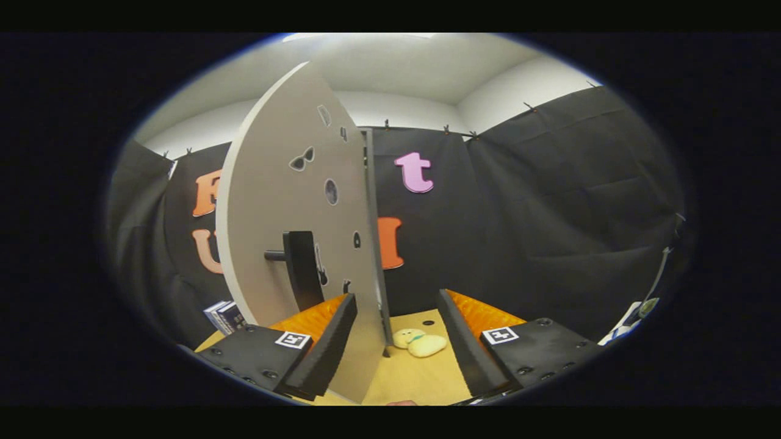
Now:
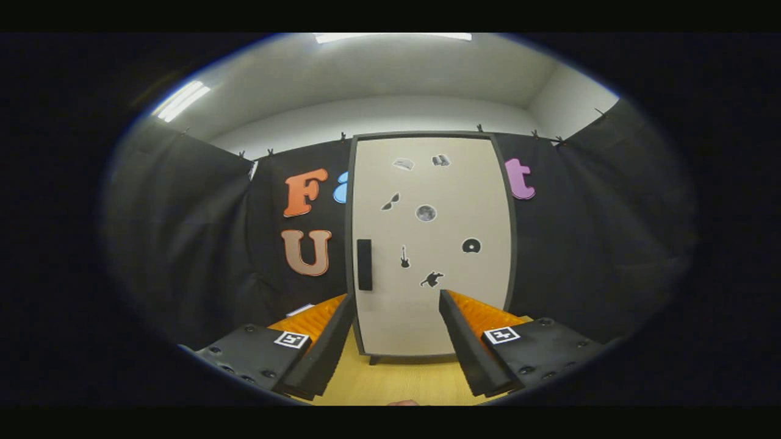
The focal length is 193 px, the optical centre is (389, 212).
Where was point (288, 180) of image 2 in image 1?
[198, 180]
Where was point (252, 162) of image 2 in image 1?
[173, 162]
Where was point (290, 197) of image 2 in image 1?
[199, 197]
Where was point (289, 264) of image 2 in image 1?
[203, 263]
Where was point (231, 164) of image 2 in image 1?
[155, 165]
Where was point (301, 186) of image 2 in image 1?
[208, 185]
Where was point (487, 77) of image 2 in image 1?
[418, 72]
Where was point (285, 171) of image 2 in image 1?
[197, 170]
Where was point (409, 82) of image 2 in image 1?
[334, 76]
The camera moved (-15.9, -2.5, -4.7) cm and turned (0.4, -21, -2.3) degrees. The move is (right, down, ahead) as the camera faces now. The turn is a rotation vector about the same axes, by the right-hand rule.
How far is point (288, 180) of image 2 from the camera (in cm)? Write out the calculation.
Match in image 1: (198, 180)
Lens distortion: too large to triangulate
Estimated depth ~ 106.4 cm
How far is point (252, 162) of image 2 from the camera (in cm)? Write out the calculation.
Match in image 1: (173, 162)
Lens distortion: too large to triangulate
Estimated depth ~ 113.3 cm
